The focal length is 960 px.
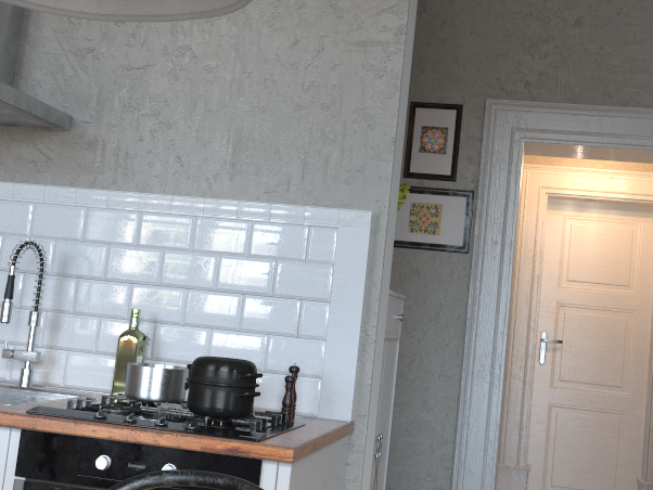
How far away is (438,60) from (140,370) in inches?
117

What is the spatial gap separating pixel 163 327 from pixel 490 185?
2.35 metres

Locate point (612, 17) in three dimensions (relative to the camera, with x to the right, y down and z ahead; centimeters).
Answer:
(150, -119, 493)

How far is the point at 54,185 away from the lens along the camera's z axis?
10.8 ft

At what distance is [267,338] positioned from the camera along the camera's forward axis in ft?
10.1

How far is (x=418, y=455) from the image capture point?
4924 millimetres

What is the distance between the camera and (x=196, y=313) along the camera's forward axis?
10.3ft

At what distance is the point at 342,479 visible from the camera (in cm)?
297

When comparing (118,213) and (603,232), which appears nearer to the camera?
(118,213)

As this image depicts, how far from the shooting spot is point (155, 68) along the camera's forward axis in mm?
3293

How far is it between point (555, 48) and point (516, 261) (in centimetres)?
206

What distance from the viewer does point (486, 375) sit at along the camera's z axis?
16.0ft

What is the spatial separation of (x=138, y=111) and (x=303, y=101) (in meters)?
0.57

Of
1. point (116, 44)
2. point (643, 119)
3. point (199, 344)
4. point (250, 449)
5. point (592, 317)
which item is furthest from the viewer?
point (592, 317)

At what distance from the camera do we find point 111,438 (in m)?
2.38

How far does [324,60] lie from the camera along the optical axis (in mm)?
3171

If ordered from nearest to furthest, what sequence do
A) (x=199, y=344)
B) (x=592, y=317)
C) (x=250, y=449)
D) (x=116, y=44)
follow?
(x=250, y=449) < (x=199, y=344) < (x=116, y=44) < (x=592, y=317)

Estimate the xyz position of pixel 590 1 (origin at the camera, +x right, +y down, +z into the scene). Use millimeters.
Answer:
(1393, -1285, 4967)

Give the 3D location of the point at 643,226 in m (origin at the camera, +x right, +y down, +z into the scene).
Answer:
(2.25, -0.13, 6.70)

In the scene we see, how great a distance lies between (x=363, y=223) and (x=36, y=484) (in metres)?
1.23

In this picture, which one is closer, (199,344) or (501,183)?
(199,344)

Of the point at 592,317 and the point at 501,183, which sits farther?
the point at 592,317

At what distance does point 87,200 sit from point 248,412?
1128 millimetres
